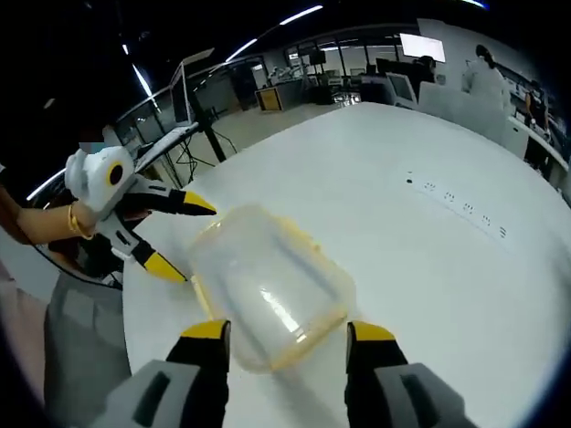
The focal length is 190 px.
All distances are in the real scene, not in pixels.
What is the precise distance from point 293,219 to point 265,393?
0.25m

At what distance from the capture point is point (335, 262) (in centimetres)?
22.7

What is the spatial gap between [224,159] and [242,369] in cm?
83.8

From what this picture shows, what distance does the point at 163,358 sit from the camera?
0.550ft

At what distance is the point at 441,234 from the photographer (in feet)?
0.68

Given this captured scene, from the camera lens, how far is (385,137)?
458 mm

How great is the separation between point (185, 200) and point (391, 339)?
248mm

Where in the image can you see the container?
[267, 289]

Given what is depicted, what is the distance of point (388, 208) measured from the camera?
26.8 centimetres

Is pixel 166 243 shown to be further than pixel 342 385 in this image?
Yes

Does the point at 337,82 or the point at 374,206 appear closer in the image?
the point at 374,206

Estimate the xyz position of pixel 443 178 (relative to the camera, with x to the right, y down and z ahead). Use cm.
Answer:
(31.5, -8.0, 28.5)

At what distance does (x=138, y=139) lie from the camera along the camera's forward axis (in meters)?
4.16

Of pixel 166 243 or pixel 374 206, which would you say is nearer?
pixel 374 206

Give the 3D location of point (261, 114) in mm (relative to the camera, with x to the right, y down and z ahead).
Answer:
(-612, -2608, 4510)

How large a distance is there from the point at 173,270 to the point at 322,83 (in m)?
5.30

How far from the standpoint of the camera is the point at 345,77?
3667 mm

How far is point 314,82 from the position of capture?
13.668 feet
